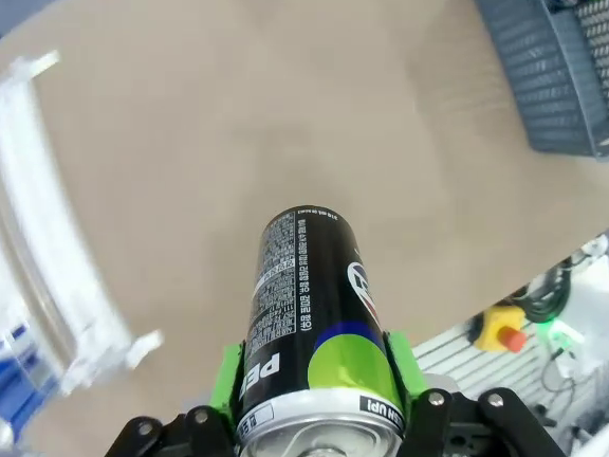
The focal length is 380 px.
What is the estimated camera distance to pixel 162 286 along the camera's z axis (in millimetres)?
410

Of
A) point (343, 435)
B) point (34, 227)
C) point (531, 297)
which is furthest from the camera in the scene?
point (531, 297)

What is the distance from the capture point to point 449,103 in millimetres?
432

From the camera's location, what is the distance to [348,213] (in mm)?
430

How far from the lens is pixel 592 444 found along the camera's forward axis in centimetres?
62.7

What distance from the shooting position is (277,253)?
168mm

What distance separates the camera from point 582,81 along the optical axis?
45.3cm

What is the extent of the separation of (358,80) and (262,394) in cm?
38.5

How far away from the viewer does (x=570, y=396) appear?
0.696 m

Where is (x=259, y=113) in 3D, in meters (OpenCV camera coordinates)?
(-0.049, -0.126, 0.404)

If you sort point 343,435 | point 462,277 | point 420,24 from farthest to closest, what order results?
1. point 462,277
2. point 420,24
3. point 343,435

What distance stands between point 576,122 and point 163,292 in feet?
1.677

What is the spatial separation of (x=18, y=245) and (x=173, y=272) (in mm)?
208

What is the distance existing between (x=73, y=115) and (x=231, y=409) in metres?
0.406

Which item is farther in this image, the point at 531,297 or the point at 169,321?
the point at 531,297

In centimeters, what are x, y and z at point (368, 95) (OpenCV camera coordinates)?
(7.3, -15.3, 41.7)

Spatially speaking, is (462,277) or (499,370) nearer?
(462,277)

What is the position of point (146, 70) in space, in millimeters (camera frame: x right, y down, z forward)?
(-176, -179, 380)

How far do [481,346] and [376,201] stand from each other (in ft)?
1.153

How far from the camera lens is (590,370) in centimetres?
58.7

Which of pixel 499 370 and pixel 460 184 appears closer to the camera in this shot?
pixel 460 184

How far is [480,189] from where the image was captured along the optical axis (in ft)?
1.479

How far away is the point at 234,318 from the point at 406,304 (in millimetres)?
210
